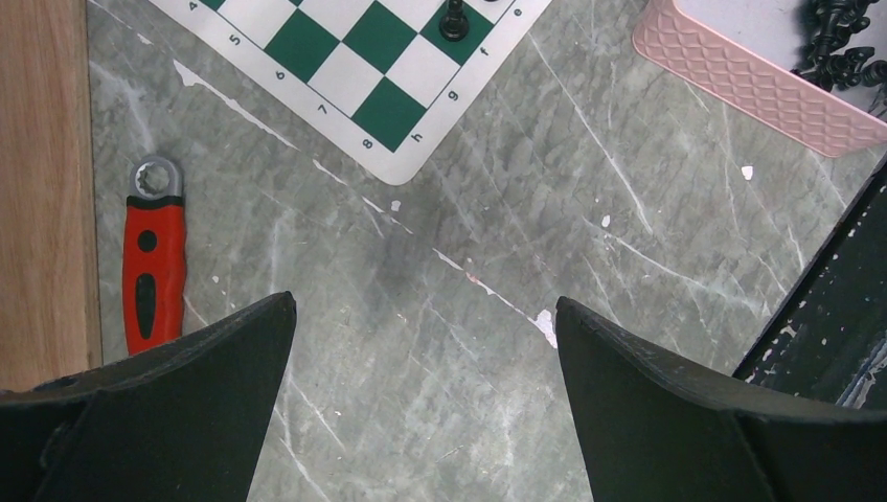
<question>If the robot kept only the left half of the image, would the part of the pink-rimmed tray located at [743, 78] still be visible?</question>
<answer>no</answer>
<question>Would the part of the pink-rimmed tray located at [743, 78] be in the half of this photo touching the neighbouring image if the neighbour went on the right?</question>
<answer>yes</answer>
